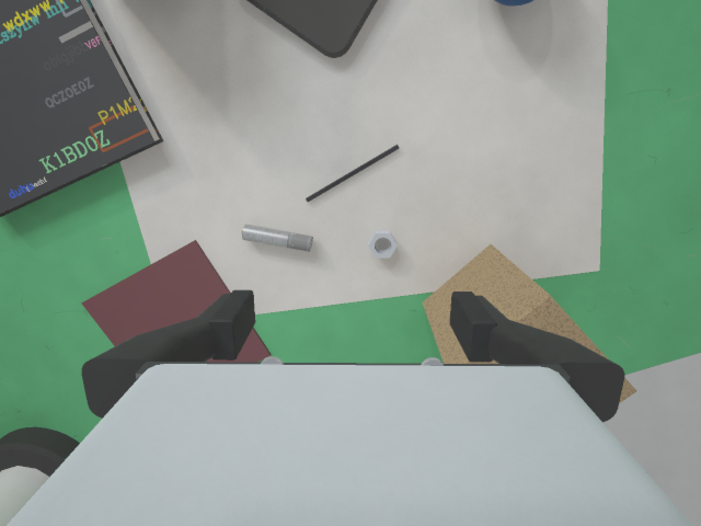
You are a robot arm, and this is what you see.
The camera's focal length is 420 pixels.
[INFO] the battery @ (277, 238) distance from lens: 10.4 inches
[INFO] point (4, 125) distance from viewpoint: 9.6 inches
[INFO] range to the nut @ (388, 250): 10.6 inches
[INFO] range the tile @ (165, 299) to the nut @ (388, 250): 6.1 inches
